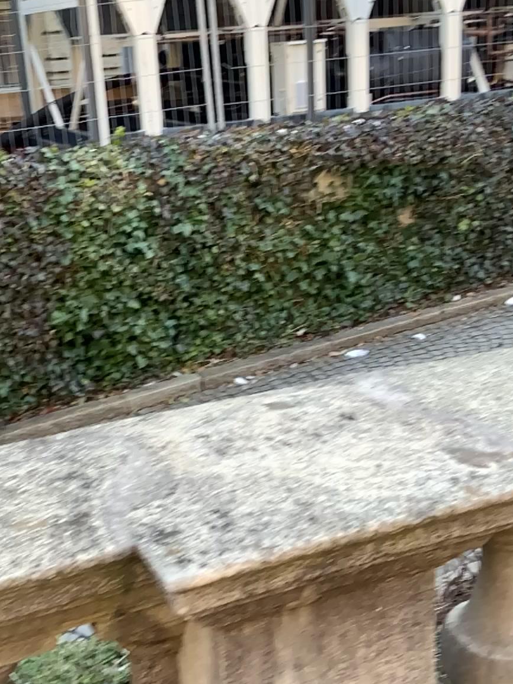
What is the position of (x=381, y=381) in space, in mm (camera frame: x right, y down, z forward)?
(196, 62, 1498)

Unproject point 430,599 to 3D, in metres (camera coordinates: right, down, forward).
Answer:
(0.25, 0.37, 1.39)

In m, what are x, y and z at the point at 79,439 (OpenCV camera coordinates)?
(-0.25, 0.14, 1.30)

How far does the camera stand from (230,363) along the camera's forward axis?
1660mm

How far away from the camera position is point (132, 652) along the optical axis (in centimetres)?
126

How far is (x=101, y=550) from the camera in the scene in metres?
1.05

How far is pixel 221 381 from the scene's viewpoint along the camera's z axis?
1554 mm

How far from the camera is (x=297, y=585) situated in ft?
3.87

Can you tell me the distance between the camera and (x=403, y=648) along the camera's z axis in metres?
1.35

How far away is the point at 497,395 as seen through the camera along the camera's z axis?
147cm

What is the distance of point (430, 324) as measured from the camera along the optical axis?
179cm

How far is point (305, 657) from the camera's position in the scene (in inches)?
49.6
